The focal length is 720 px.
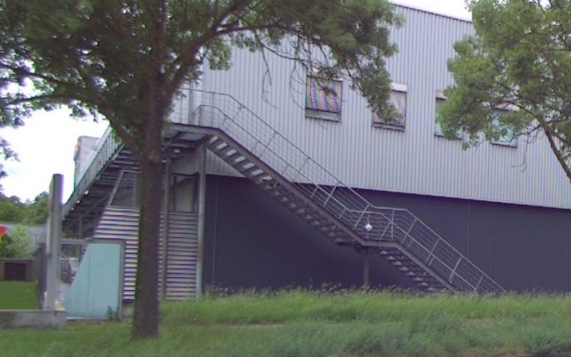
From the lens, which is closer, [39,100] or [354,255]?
[39,100]

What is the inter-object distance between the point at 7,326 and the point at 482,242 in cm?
1974

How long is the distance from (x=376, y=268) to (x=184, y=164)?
779 cm

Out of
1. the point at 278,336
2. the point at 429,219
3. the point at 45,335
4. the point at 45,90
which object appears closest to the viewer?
the point at 278,336

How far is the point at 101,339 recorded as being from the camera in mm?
12195

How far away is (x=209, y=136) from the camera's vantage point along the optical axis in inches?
1000

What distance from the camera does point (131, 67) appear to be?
13058 millimetres

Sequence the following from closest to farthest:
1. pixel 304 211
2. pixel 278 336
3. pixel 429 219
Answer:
pixel 278 336 → pixel 304 211 → pixel 429 219

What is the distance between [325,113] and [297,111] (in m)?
1.06

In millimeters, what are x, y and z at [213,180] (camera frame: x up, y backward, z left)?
(-103, -25630, 2304)

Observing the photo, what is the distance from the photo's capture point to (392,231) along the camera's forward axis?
27448 millimetres

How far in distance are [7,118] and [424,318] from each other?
919cm

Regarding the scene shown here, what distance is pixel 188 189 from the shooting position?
26.0 metres

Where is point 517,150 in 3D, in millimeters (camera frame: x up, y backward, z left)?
(1224, -29301, -9650)

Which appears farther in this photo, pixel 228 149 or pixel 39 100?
pixel 228 149

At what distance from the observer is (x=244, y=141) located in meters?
25.8

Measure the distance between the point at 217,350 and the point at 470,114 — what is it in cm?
836

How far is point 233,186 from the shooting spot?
2575cm

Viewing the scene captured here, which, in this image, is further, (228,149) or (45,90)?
(228,149)

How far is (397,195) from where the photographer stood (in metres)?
27.7

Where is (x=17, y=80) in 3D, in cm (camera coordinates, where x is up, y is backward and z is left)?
(170, -1516, 487)

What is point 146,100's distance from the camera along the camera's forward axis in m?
13.0

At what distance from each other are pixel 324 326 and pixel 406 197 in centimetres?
1592
